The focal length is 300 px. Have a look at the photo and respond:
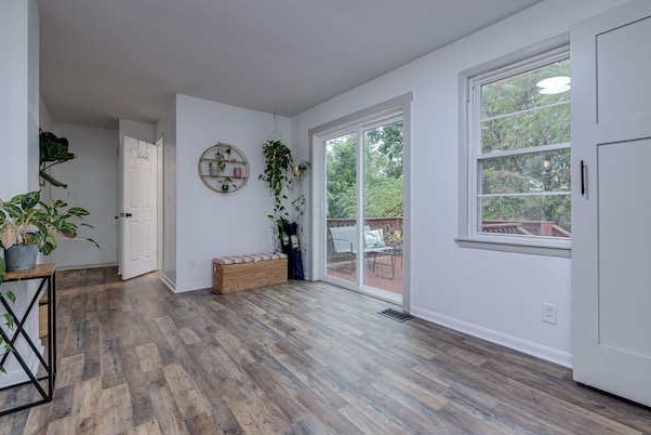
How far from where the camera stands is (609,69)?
1.64 meters

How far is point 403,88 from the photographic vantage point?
2.89 m

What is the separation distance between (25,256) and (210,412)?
1253 mm

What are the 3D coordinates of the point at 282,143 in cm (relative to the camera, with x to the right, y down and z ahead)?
(-65, -112, 453)

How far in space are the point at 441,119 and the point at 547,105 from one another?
0.73 meters

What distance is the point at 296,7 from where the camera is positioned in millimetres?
2048

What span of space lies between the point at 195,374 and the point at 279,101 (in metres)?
3.20

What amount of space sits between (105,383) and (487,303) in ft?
8.48

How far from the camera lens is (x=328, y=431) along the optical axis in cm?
138

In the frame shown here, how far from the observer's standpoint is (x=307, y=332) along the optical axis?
2.45 m

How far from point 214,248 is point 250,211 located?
27.2 inches

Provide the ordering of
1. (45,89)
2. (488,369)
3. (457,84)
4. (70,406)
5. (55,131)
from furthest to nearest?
(55,131), (45,89), (457,84), (488,369), (70,406)

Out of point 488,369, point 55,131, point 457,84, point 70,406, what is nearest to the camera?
point 70,406

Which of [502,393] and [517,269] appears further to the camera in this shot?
[517,269]

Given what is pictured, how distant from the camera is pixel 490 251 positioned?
2304mm

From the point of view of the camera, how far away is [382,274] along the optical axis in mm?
3457

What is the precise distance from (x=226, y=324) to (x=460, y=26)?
10.0 feet

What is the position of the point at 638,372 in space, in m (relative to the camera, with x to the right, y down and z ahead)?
(1.60, 0.79, 1.56)

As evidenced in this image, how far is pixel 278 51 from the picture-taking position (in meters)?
2.64

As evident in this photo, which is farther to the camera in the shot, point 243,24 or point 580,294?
point 243,24

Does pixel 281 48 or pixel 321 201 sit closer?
pixel 281 48

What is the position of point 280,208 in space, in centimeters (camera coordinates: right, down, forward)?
(-66, -14, 443)

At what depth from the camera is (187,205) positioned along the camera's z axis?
146 inches
